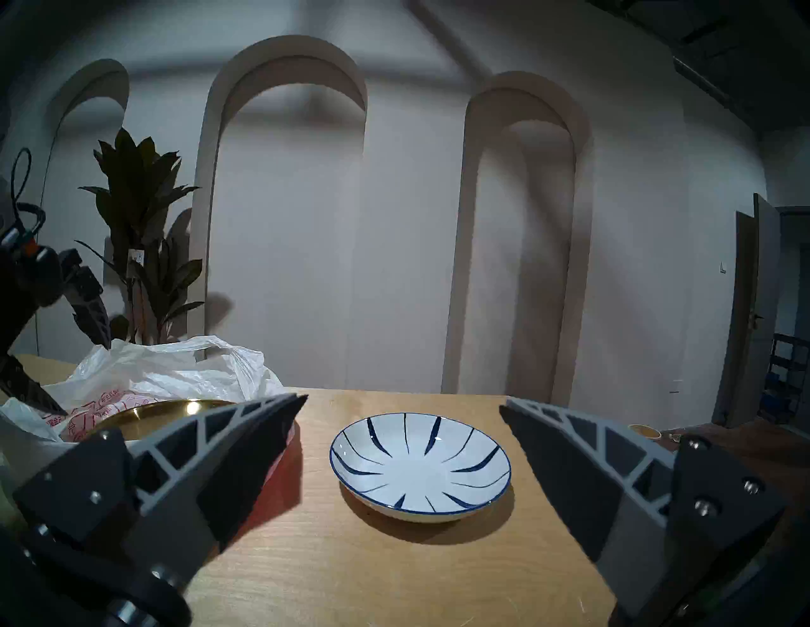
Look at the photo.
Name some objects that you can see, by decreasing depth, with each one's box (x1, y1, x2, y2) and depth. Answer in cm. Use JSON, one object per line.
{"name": "green potted plant", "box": [76, 128, 203, 343], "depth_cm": 112.4}
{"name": "white plastic bag", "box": [0, 336, 283, 483], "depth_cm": 49.0}
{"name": "blue and white plate", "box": [330, 413, 511, 522], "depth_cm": 36.7}
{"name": "gold metal plate", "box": [85, 399, 233, 440], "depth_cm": 36.3}

